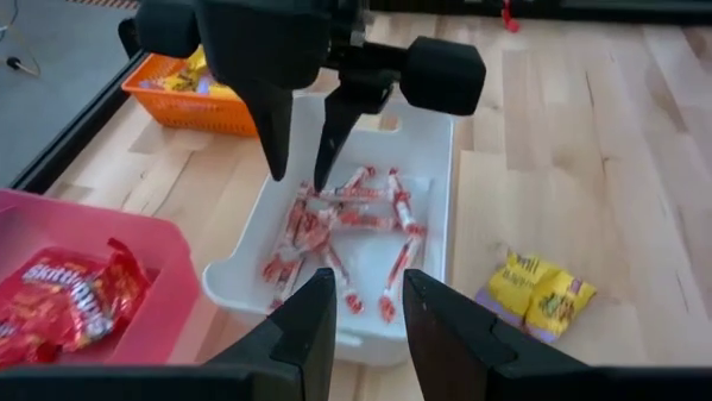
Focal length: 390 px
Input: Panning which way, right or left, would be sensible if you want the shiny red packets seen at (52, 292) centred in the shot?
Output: left
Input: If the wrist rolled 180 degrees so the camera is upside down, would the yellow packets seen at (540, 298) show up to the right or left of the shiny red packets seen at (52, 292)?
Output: left
